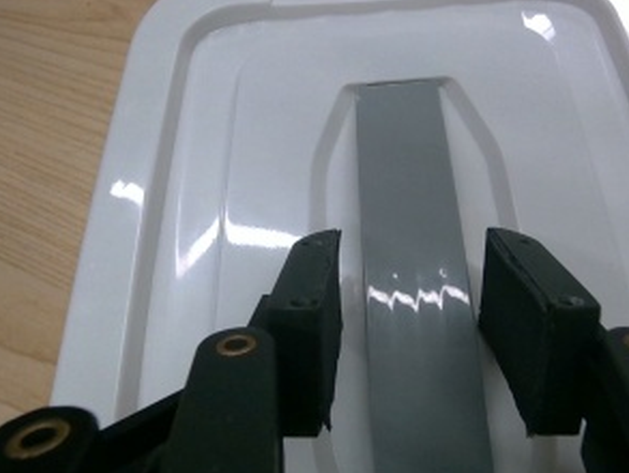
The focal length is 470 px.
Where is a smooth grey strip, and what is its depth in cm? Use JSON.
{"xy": [428, 407], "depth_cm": 8.6}
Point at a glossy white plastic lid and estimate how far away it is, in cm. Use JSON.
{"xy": [591, 162], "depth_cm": 12.9}
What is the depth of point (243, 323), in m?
0.113
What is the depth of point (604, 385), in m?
0.064
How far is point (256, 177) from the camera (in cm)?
13.0
